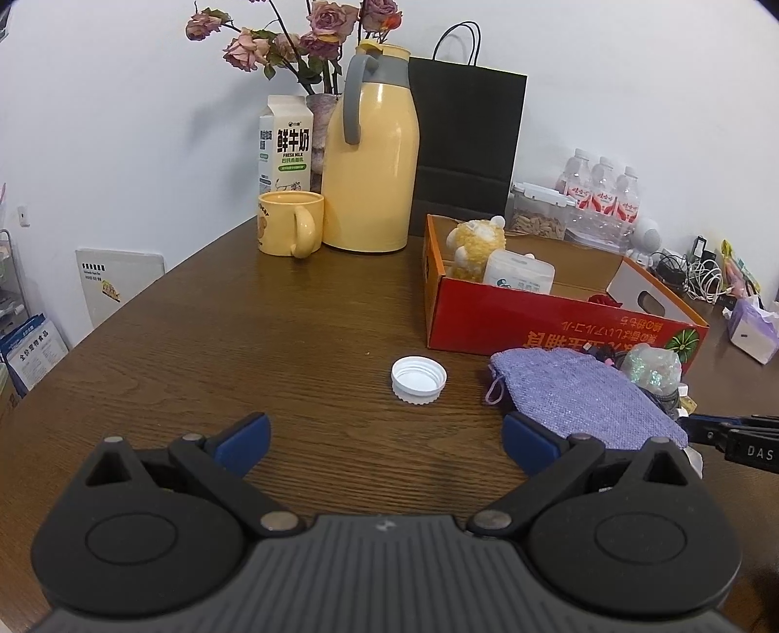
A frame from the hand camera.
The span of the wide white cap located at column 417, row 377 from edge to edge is 41 mm.
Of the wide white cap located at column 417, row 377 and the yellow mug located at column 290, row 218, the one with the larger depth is the yellow mug.
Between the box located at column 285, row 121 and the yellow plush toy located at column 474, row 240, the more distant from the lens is the box.
